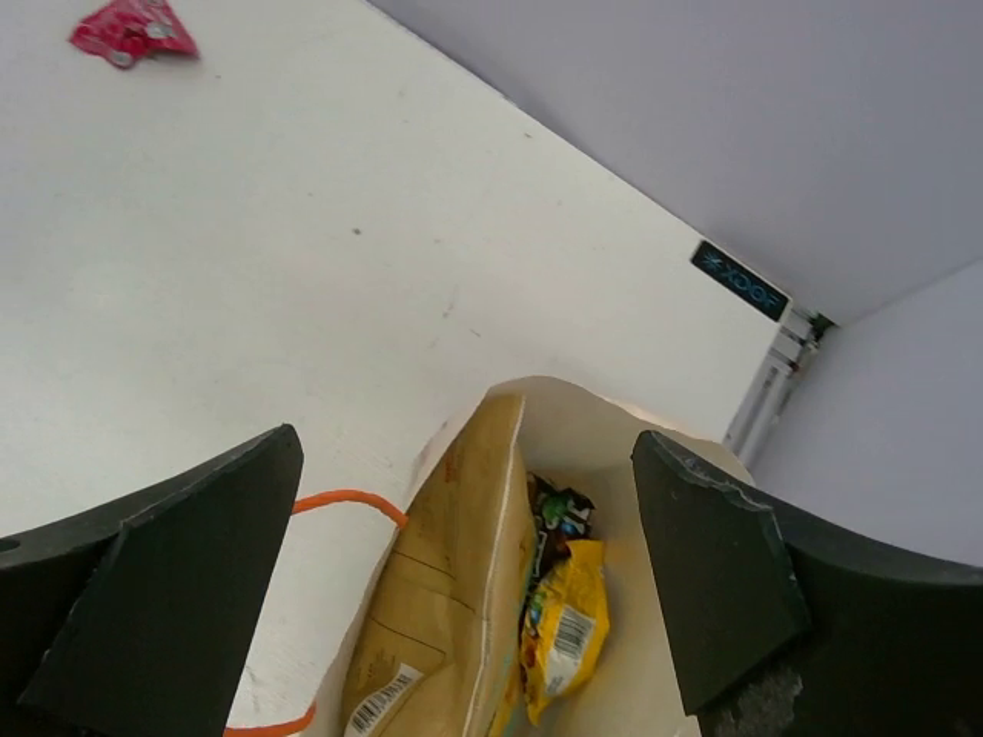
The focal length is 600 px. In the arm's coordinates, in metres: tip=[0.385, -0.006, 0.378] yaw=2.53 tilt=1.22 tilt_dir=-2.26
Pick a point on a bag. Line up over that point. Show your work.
Bag: pixel (561, 430)
Where the gripper would land: (417, 510)
Offset right in the image ≈ 0.071 m
Offset up in the image ≈ 0.041 m
Image right, in the arm's axes = (cos(yaw), sin(yaw)) = (cos(2.53), sin(2.53)) = (-0.819, 0.574)
Image up, in the arm's axes = (-sin(yaw), cos(yaw)) = (-0.574, -0.819)
Move = offset right · image right + offset up · image up = 0.071 · (-0.819, 0.574) + 0.041 · (-0.574, -0.819) = (-0.082, 0.007) m
New position = tip + move = (0.385, -0.006) + (-0.082, 0.007) = (0.303, 0.001) m
Length of the move = √((-0.082)² + 0.007²) = 0.082 m
Lined up already (within 0.02 m)? 0.082 ≥ 0.02, so no
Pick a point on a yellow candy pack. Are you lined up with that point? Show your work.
Yellow candy pack: pixel (564, 625)
Where the gripper would land: (417, 510)
Offset right in the image ≈ 0.090 m
Offset up in the image ≈ -0.057 m
Image right, in the arm's axes = (cos(yaw), sin(yaw)) = (cos(2.53), sin(2.53)) = (-0.819, 0.574)
Image up, in the arm's axes = (-sin(yaw), cos(yaw)) = (-0.574, -0.819)
Move = offset right · image right + offset up · image up = 0.090 · (-0.819, 0.574) + (-0.057) · (-0.574, -0.819) = (-0.041, 0.098) m
New position = tip + move = (0.385, -0.006) + (-0.041, 0.098) = (0.344, 0.092) m
Length of the move = √((-0.041)² + 0.098²) = 0.106 m
Lined up (within 0.02 m)? 0.106 ≥ 0.02, so no
